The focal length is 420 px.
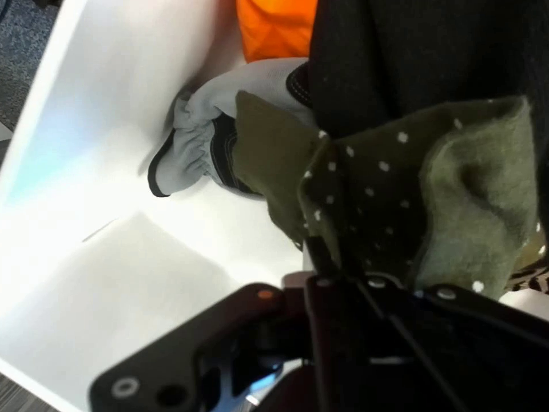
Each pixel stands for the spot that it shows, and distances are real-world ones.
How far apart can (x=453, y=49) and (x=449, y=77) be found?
0.010 meters

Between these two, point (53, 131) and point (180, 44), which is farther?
point (180, 44)

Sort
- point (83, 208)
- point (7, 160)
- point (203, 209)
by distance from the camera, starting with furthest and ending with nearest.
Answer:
1. point (203, 209)
2. point (83, 208)
3. point (7, 160)

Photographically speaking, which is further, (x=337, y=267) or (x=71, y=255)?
(x=71, y=255)

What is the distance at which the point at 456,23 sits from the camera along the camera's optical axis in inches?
6.34

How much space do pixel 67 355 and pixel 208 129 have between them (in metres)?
0.141

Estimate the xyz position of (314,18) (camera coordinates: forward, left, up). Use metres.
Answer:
(0.181, -0.017, 0.080)

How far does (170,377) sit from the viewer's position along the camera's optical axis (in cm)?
8.6

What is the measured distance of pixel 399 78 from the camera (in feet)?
0.581

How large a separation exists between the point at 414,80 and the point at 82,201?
168mm

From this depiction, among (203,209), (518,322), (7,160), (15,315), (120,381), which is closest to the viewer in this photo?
(120,381)

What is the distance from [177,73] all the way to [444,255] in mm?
164

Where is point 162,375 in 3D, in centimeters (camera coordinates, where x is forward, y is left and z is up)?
(8.7, 2.4, -3.6)

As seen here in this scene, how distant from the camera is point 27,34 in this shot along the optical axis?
3.677ft

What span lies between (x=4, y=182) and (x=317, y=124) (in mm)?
133

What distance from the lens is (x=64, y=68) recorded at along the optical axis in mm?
129

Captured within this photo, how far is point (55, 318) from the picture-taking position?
0.679 ft

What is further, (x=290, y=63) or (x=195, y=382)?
(x=290, y=63)

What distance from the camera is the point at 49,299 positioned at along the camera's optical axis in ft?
0.686

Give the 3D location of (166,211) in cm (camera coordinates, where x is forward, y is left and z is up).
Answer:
(29.0, 7.6, -0.4)

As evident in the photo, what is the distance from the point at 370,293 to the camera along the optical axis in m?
0.124

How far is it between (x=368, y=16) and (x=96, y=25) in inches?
4.12

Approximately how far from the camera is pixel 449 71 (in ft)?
0.553
